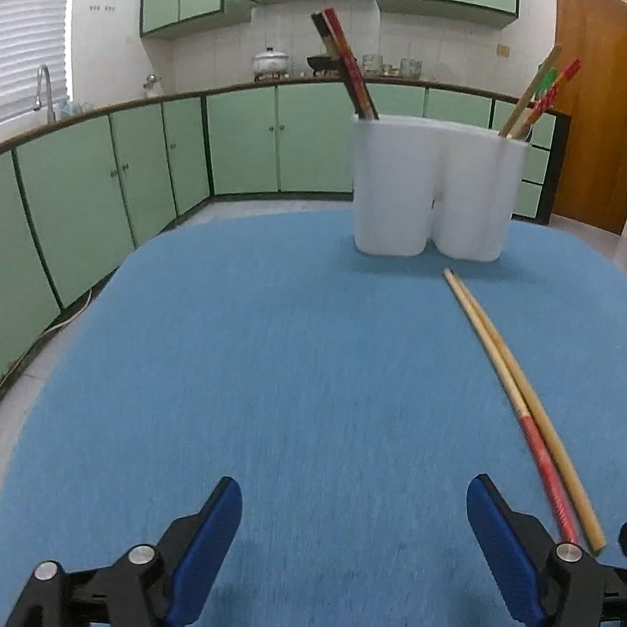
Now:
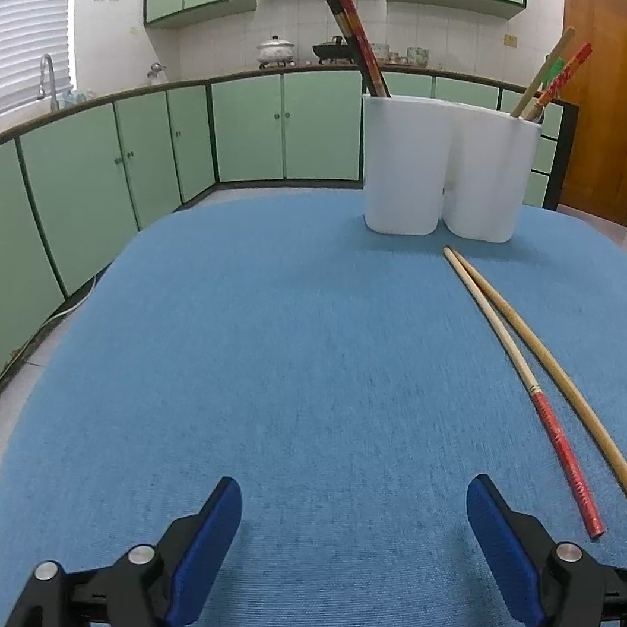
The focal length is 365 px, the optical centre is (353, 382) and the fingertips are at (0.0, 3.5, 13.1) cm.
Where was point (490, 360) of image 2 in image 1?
[478, 384]
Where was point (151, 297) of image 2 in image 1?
[145, 320]
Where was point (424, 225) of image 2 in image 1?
[412, 246]
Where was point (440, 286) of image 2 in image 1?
[429, 308]
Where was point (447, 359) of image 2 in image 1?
[435, 383]
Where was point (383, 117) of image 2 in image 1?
[371, 140]
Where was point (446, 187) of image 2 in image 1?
[434, 208]
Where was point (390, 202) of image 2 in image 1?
[378, 224]
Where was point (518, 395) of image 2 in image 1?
[505, 417]
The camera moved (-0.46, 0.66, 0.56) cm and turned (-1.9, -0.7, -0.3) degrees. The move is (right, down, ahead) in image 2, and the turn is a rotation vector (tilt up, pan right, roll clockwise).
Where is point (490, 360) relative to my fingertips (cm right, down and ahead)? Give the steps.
In image 1: (478, 384)
Lens distortion: small
Corrected for the turn = (478, 384) rotated by (1.9, 0.7, 0.3) degrees = (483, 373)
Parallax in y = 373 - 360 = 13 px
Pixels from centre = 373 - 382 = -9 px
Depth = (focal length * move down - pixels from centre * move ahead) / parallax = (365 * 0.66 - (-9) * 0.56) / 13 = (240.9 - (-5.04)) / 13 = 245.94 / 13 = 18.9 cm
Right of the camera: about 7.5 cm
Down from the camera: about -1.2 cm
From the fingertips = (right, down, depth) - fingertips = (7.5, -1.2, 18.9) - (0.0, 3.5, 13.1) = (7.5, -4.7, 5.8) cm
Would the fingertips close on that exact spot? no
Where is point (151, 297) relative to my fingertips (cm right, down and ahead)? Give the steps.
In image 1: (145, 320)
Lens distortion: too large to triangulate
Depth by eye: about 22.9 cm
Right of the camera: about -14.6 cm
Down from the camera: about -6.1 cm
From the fingertips = (right, down, depth) - fingertips = (-14.6, -6.1, 22.9) - (0.0, 3.5, 13.1) = (-14.6, -9.6, 9.8) cm
Would the fingertips close on that exact spot? no
